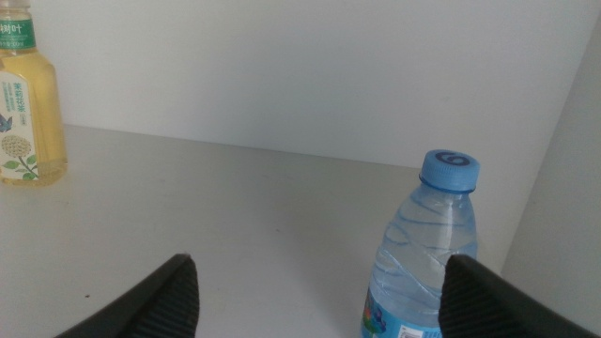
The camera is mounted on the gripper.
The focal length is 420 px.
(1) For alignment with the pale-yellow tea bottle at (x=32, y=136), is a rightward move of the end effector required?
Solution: no
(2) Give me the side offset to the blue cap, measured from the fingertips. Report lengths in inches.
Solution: right 2.9
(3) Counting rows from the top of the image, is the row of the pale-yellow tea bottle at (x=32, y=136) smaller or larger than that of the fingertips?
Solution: smaller
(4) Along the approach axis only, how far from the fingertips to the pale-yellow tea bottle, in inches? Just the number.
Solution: 13.3
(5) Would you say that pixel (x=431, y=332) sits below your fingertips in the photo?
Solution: yes
